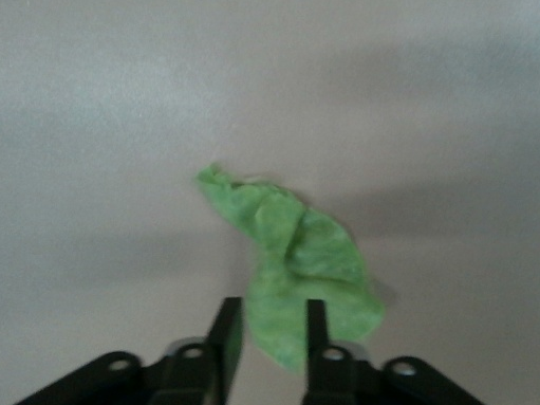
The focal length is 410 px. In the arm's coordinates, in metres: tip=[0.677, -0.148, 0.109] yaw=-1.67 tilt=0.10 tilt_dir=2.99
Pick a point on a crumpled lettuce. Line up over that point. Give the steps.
Crumpled lettuce: at (298, 250)
Where the gripper would land: (284, 245)
Gap right in the picture ≈ 0.009 m
Gap up in the picture ≈ -0.004 m
Picture right, in the arm's axes = (cos(yaw), sin(yaw)) = (cos(-1.67), sin(-1.67)) = (-0.099, -0.995)
Picture up, in the arm's axes = (-sin(yaw), cos(yaw)) = (0.995, -0.099)
Move = gap right * picture right + gap up * picture up = 0.009 * (-0.099, -0.995) + (-0.004) * (0.995, -0.099) = (-0.005, -0.009) m
Target = tip + move = (0.677, -0.148) + (-0.005, -0.009) = (0.672, -0.157) m
Distance to move = sqrt((-0.005)^2 + (-0.009)^2) = 0.010 m
Lined up before moving (within 0.02 m)? 0.010 < 0.02, so yes
